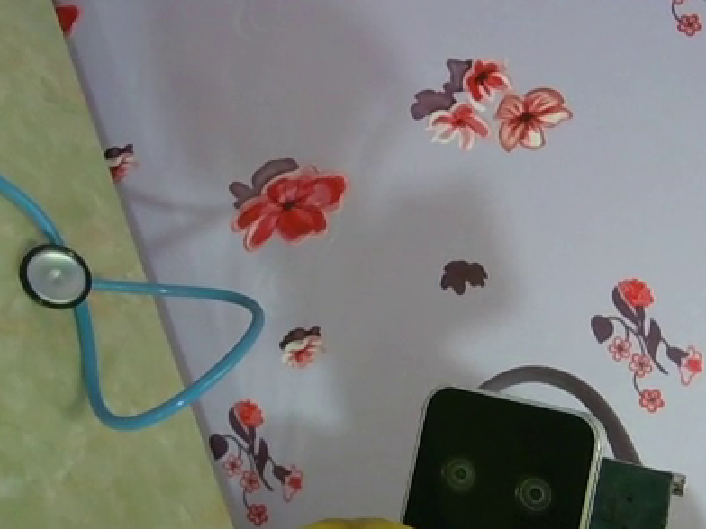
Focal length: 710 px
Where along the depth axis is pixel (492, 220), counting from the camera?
66cm

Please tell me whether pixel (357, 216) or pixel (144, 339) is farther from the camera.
pixel (357, 216)

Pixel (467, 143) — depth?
67cm

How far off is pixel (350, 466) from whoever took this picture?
66cm

